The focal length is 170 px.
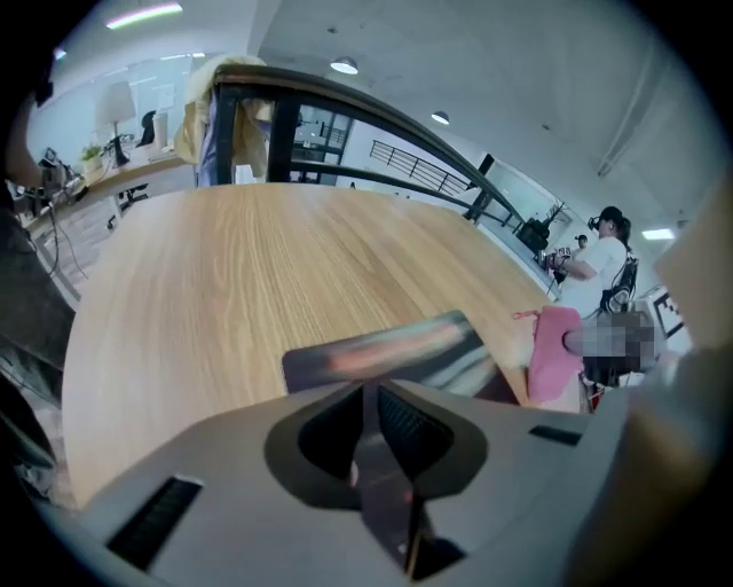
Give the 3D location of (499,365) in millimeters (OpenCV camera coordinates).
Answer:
(184, 98, 191)

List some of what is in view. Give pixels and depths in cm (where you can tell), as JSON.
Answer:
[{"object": "person", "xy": [601, 258]}, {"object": "cloth", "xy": [554, 351]}, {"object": "table", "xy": [265, 265], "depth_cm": 17.2}]

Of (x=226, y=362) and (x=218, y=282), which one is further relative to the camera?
(x=218, y=282)

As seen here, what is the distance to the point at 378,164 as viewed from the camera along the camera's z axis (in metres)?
5.14

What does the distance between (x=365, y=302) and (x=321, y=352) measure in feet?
0.25

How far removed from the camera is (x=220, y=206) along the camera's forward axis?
0.699ft

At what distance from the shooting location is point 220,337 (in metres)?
0.11

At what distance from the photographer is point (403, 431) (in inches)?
2.89

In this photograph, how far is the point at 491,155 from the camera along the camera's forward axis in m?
3.61

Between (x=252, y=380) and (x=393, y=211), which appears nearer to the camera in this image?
(x=252, y=380)

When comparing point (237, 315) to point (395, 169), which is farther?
point (395, 169)

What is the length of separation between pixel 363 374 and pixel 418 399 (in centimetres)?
6.7

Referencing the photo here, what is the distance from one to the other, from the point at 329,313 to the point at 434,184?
6027mm

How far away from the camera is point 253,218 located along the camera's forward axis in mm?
220

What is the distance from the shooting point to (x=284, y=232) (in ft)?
0.72

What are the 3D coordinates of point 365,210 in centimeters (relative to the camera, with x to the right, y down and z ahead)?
(0.1, -18.5, 36.2)

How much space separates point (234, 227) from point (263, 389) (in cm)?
21.2

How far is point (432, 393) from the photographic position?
0.261 feet
